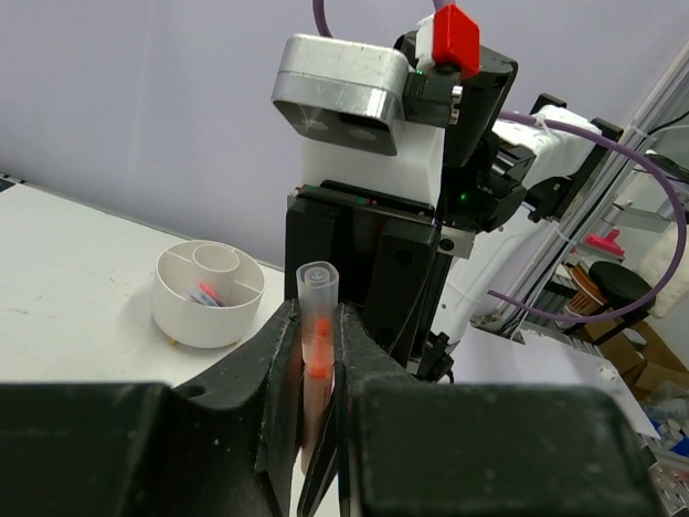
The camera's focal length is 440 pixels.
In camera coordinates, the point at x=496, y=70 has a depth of 20.2 centimeters.
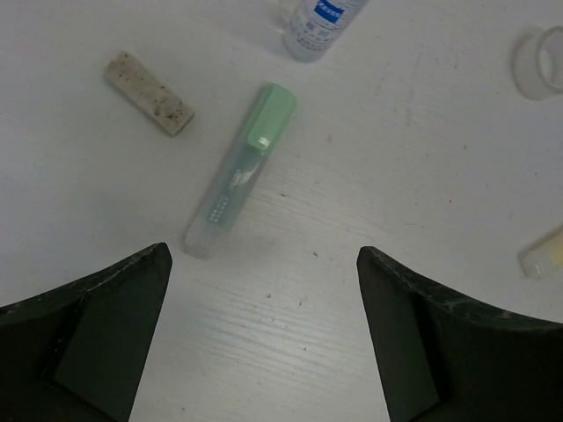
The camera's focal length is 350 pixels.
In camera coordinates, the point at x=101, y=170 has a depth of 21.1 centimeters.
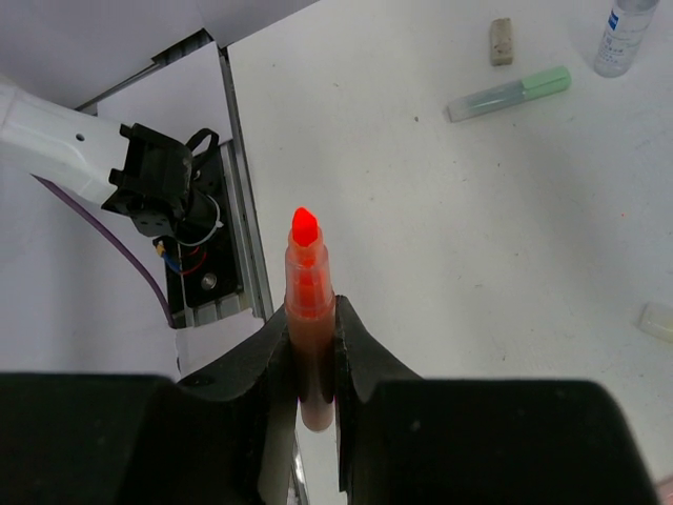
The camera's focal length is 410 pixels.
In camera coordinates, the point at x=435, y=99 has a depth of 45.6 centimeters.
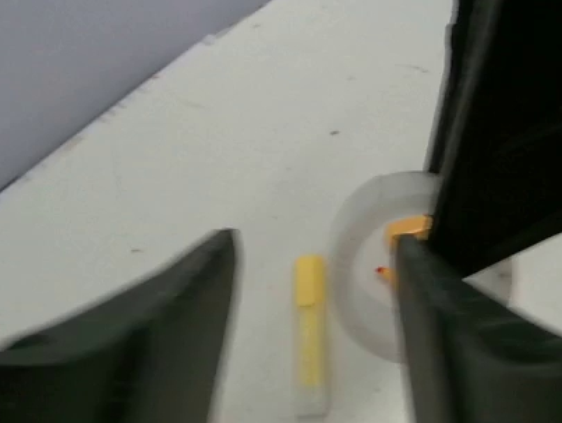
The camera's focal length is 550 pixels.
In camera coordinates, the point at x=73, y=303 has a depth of 47.9 centimeters.
